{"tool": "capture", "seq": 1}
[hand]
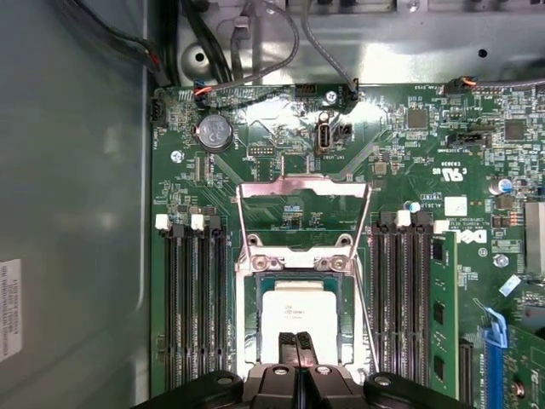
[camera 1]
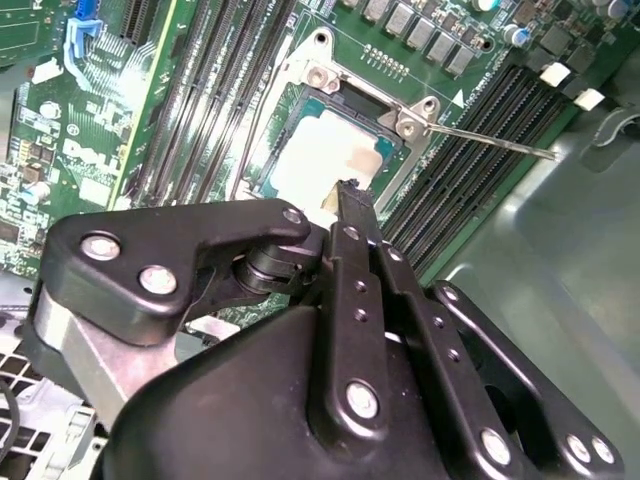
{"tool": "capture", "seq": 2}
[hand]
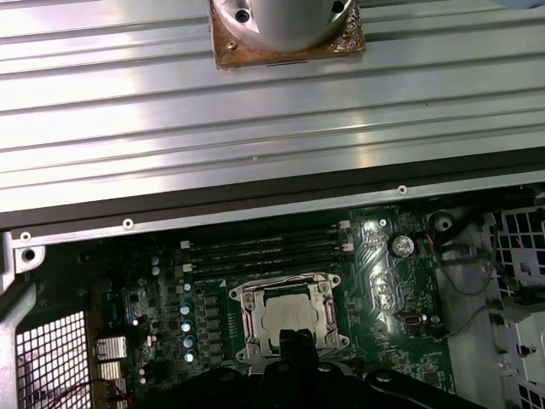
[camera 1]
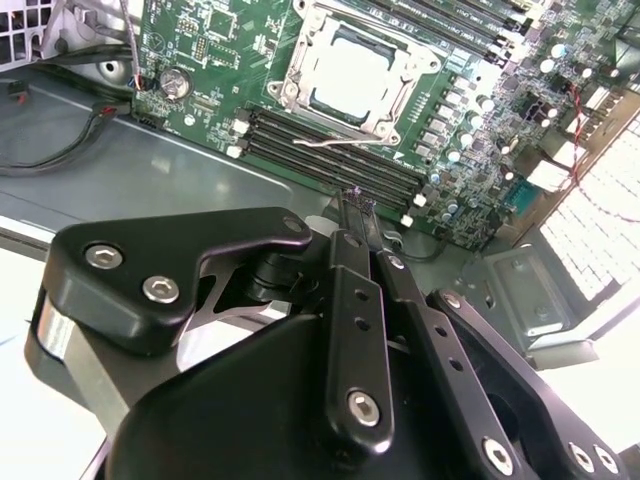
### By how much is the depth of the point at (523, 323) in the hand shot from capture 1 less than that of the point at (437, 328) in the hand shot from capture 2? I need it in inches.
5.1 inches

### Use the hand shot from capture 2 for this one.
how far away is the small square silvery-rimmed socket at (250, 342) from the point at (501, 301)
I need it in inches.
9.3 inches

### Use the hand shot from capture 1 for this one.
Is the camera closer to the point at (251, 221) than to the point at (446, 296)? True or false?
false

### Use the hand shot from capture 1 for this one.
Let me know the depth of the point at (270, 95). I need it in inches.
8.2 inches

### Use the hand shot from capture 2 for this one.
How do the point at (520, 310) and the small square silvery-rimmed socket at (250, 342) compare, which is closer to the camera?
the point at (520, 310)

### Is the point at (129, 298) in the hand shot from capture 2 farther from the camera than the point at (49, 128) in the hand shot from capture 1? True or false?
true

